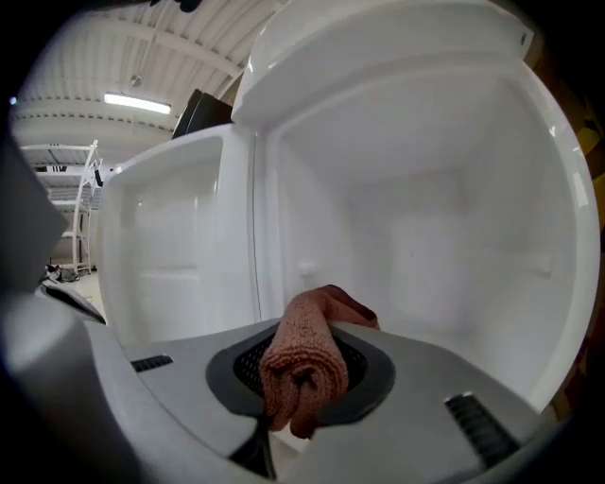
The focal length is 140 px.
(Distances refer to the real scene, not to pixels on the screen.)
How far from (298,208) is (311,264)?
0.064 m

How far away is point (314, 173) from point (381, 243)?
0.503 feet

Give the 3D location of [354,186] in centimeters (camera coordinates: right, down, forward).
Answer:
(9.1, -10.0, 24.0)

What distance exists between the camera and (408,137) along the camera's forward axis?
11.9 cm

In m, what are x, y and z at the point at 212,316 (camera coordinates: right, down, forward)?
(-0.113, 0.092, 0.147)

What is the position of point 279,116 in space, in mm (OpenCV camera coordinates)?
(-25, -132, 121)

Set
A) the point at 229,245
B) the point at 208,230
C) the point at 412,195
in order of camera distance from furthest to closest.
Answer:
the point at 412,195, the point at 208,230, the point at 229,245

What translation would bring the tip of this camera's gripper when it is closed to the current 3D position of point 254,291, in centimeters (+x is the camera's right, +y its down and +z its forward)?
(-3.6, -0.9, 1.2)

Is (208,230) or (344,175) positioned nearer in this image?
(208,230)

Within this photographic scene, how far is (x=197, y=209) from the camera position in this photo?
155mm

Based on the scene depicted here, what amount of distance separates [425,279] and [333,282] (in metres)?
0.145

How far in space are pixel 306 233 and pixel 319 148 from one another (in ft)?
0.339

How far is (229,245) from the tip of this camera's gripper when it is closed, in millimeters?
78

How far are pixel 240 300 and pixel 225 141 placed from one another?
6.41 inches

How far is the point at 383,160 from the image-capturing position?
168 millimetres

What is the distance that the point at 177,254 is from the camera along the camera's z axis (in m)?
0.159

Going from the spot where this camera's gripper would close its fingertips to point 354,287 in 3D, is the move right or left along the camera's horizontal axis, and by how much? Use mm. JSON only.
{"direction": "right", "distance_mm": 99}

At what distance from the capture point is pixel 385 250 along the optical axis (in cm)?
21.5

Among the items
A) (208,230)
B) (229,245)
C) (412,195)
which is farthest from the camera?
(412,195)

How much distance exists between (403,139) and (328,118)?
9.2 cm

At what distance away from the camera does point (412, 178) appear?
18.5 cm

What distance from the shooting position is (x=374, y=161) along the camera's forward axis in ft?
0.567

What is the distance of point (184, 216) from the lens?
15.8cm

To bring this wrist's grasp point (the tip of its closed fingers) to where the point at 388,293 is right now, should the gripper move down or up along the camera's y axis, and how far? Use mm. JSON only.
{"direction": "down", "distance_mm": 33}

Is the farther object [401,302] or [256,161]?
[401,302]

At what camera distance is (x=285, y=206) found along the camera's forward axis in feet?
0.442
